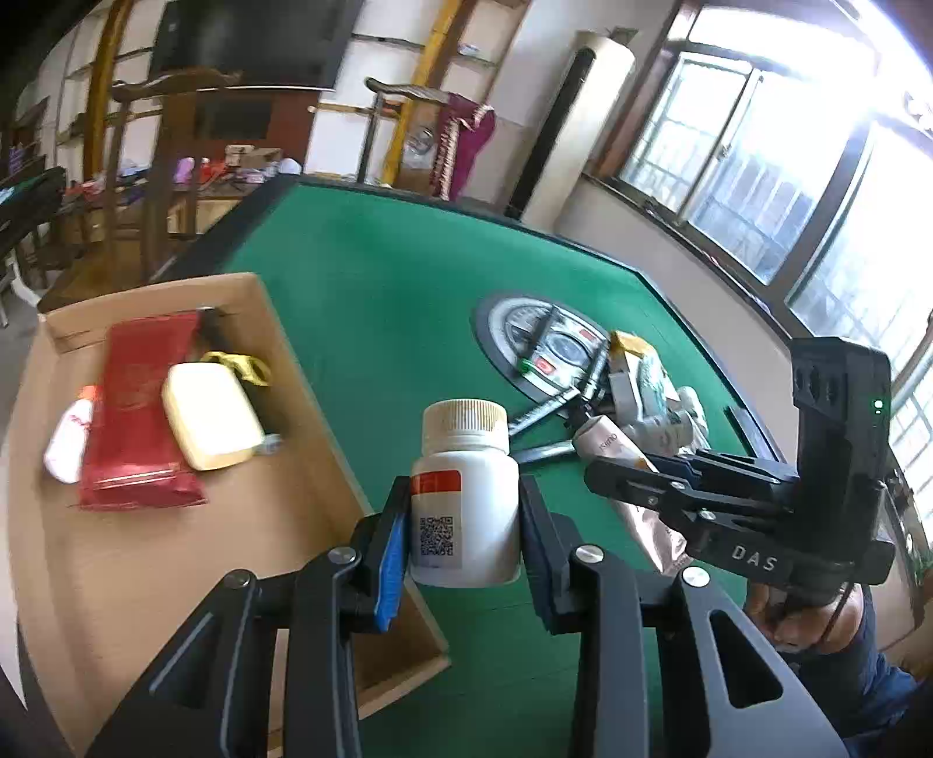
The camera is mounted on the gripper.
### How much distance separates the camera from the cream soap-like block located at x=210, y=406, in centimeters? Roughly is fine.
16

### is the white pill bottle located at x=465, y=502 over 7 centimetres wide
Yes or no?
no

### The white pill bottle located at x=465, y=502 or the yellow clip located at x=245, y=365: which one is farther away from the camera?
yellow clip

